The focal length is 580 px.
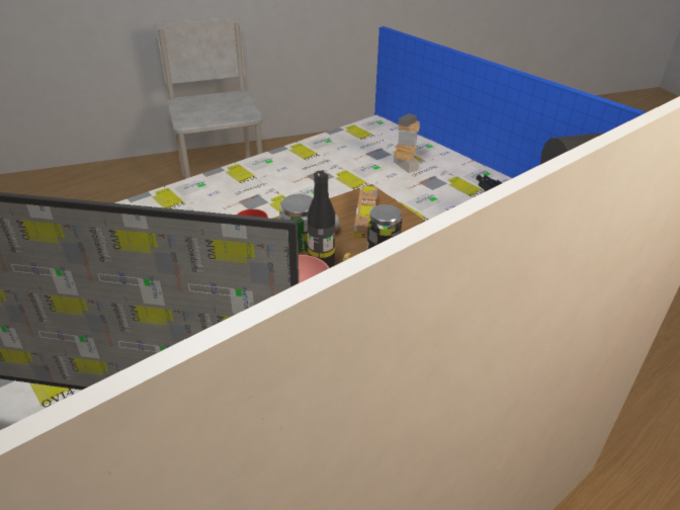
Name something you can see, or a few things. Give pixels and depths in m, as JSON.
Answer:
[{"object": "monitor", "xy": [74, 277], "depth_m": 0.757}, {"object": "box", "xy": [364, 209], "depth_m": 1.441}, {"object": "bottle", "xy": [321, 222], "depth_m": 1.218}, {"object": "block", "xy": [407, 164], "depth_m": 1.663}]

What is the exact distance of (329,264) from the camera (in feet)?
4.242

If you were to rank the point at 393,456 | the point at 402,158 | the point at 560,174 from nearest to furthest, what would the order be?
the point at 560,174, the point at 393,456, the point at 402,158

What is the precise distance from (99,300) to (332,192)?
887mm

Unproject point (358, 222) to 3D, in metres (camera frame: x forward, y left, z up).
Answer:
(1.397, -0.045, 0.079)

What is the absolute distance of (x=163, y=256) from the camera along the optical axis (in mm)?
712

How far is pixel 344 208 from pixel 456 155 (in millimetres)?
464

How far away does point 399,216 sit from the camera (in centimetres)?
129.0

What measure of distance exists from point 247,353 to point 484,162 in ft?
4.503

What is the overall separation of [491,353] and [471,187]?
85.2cm

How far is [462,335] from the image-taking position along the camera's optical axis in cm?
74.4

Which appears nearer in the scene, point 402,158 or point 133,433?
point 133,433

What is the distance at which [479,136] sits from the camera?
1.690 metres

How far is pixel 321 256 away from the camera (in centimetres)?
127.2

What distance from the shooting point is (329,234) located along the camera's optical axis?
4.080 feet

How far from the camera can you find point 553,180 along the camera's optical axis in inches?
27.55

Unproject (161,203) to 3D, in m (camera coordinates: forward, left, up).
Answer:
(1.519, 0.468, 0.134)

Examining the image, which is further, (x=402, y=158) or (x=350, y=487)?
(x=402, y=158)
